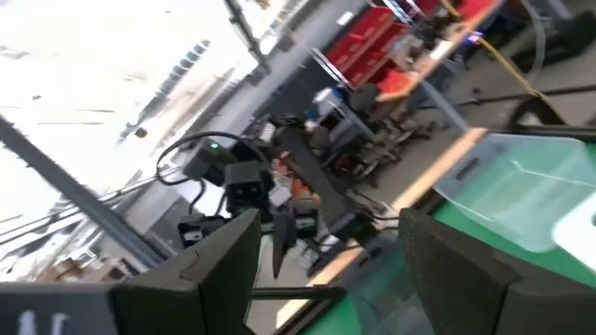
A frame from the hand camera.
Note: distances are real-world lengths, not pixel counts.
need distance the spot at pixel [494, 73] to the spot at pixel [322, 288]
A rough figure will do. Answer: 3.4 m
Is the spot at pixel [285, 120] set back farther from the camera than the spot at pixel [521, 154]? (yes/no) Answer: Yes
Is the spot at pixel [31, 20] or the spot at pixel [494, 73] the nearer one? Answer: The spot at pixel [31, 20]
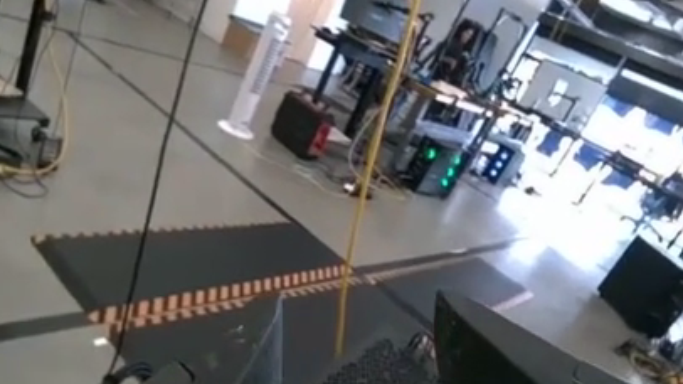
need distance the spot at pixel [587, 295] to the spot at pixel [93, 177]
A rough figure will do. Answer: 3.6 m
Is the spot at pixel [93, 177] set back farther from the camera than the spot at pixel [352, 73]? (yes/no) Answer: No
Is the spot at pixel [453, 122] or the spot at pixel [483, 263] the nearer one? Answer: The spot at pixel [483, 263]
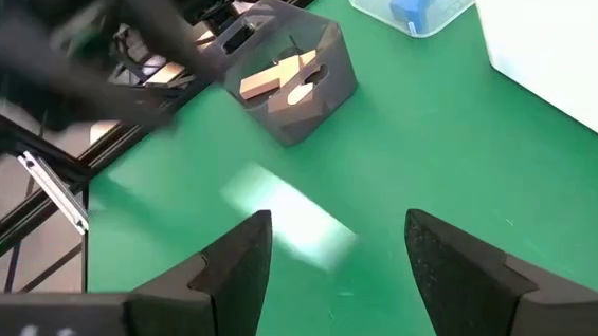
need distance the spot at pixel [511, 304] to the spot at pixel [133, 241]
A rough figure will do. Answer: 0.5 m
Is the spot at pixel [133, 241] set back farther from the camera than the spot at pixel [302, 113]? (yes/no) Answer: Yes
Is the spot at pixel [403, 69] or the spot at pixel [511, 304] the nearer one? Answer: The spot at pixel [511, 304]
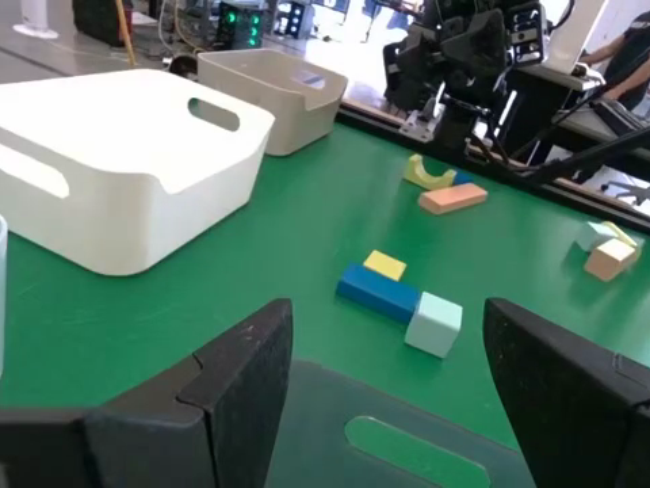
need distance the spot at pixel [248, 259] to the spot at pixel [532, 176]
A rough figure will do. Answer: 0.5 m
Is the spot at pixel [214, 134] set back farther from the camera than the spot at pixel [30, 57]? (yes/no) Answer: No
Is the spot at pixel [576, 241] or the spot at pixel [53, 220] the nearer one? Answer: The spot at pixel [53, 220]
